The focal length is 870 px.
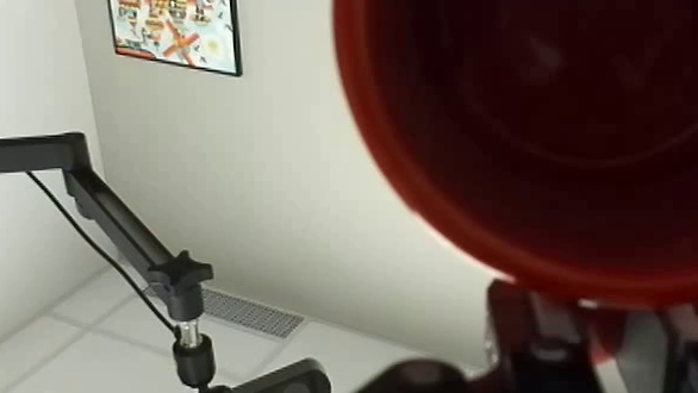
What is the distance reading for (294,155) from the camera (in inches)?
98.93

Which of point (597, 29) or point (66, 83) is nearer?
point (597, 29)

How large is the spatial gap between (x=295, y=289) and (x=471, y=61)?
2.583 m

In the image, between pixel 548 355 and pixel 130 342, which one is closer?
pixel 548 355

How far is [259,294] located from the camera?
2.841 meters

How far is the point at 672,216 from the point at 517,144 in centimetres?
4.1

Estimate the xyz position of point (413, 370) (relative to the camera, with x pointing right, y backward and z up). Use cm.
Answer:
(0.9, -11.8, -2.4)

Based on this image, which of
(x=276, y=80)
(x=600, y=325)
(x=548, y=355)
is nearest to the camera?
(x=548, y=355)

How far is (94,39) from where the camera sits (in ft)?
8.912

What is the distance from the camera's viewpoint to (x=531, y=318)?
0.138 meters

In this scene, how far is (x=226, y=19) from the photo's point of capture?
2.432 m

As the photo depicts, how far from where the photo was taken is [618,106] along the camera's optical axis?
18.0cm

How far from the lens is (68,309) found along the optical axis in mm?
2903

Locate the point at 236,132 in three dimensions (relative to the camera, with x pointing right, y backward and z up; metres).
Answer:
(-0.324, -2.585, 0.185)

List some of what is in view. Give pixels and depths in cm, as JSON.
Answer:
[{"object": "cup", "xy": [603, 54], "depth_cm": 17.9}]

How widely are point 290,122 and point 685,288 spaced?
2359 mm

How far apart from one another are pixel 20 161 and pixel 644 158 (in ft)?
2.206

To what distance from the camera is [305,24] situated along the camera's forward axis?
7.559 feet
